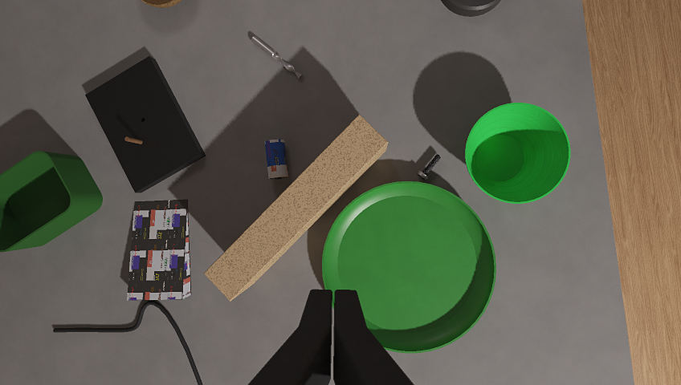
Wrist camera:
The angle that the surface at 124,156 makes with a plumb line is 90°.
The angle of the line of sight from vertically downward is 5°.
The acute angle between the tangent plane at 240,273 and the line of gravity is 90°.
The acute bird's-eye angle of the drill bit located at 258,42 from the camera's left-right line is 39°.
